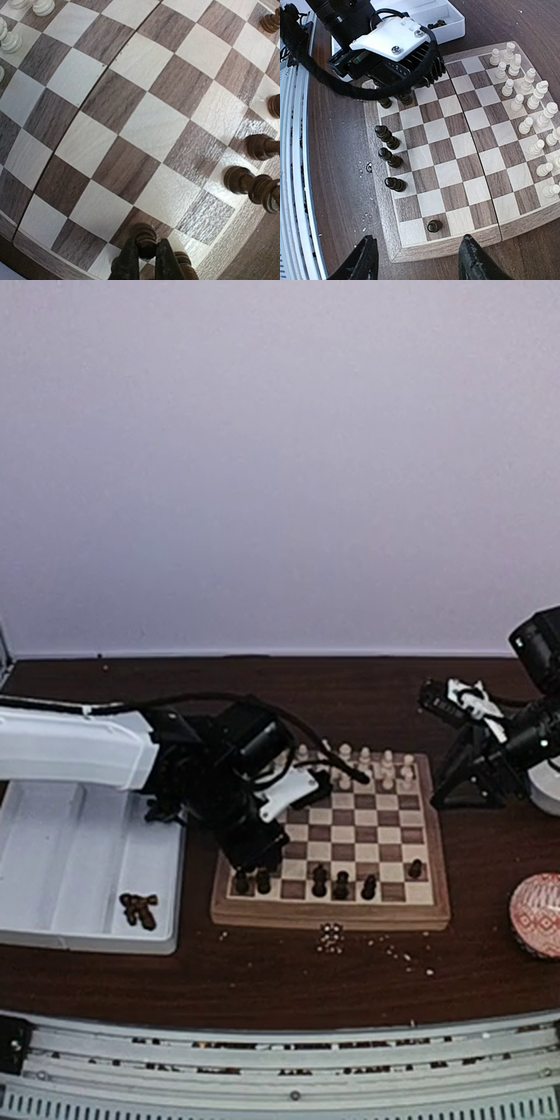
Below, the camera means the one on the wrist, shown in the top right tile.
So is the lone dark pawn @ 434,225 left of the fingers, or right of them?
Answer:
Right, no doubt.
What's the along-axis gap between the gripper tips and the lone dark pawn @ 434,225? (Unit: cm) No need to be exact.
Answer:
Estimated 9 centimetres.
